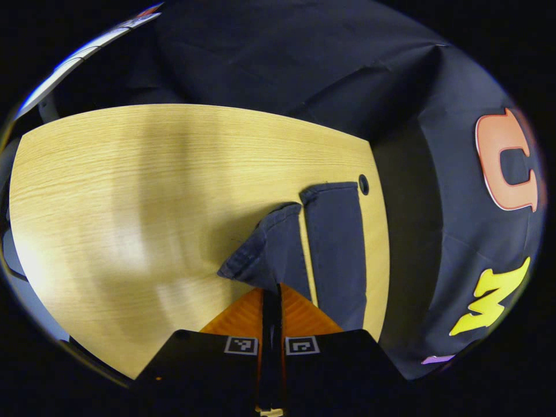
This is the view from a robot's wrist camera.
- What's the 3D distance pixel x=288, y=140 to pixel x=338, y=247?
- I get 0.225 m.
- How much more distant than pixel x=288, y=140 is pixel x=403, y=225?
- That's about 0.189 m.
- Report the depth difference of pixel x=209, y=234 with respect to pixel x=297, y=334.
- by 0.109 m
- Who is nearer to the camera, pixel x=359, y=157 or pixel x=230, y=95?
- Pixel x=359, y=157 is the nearer one.
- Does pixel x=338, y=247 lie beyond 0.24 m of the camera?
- yes
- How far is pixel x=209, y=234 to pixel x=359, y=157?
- Approximately 0.428 m.
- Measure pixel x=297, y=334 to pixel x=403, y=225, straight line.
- I'd say 0.538 m.
